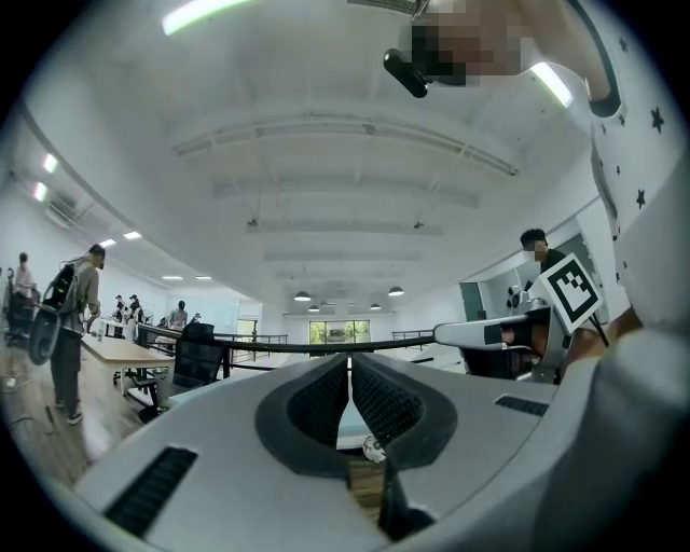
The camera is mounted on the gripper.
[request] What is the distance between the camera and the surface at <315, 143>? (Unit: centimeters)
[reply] It's about 194.5 cm away.
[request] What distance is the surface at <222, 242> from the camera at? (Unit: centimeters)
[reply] 300.5 cm.
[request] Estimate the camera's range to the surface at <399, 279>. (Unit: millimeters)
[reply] The camera is 6996 mm from the surface at <399, 279>.
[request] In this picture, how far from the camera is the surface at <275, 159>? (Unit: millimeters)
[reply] Somewhere near 2107 mm.
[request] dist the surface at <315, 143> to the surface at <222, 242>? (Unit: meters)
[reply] They're about 2.744 m apart.
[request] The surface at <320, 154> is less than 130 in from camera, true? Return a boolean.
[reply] true
